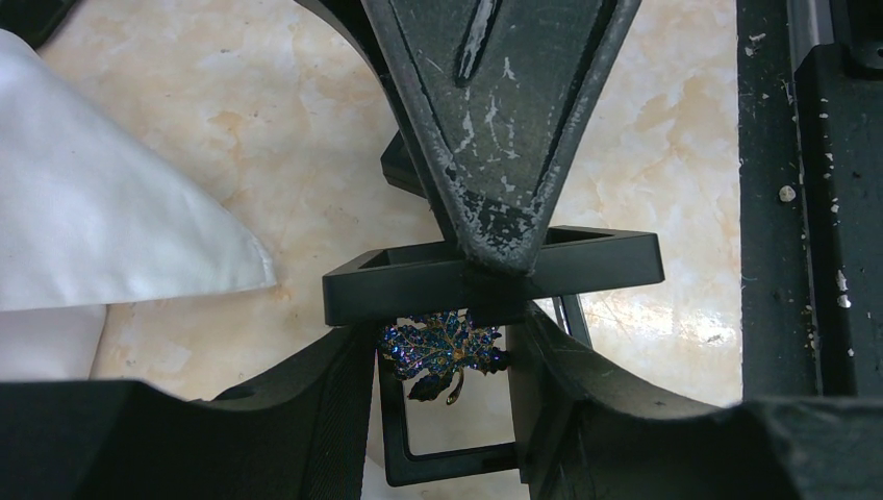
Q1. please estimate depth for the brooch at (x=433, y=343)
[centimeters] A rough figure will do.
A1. Approximately 13 cm

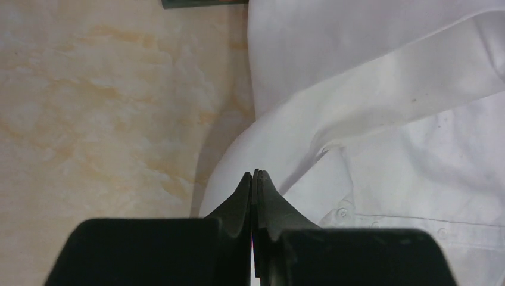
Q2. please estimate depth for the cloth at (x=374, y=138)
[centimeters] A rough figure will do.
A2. Approximately 27 cm

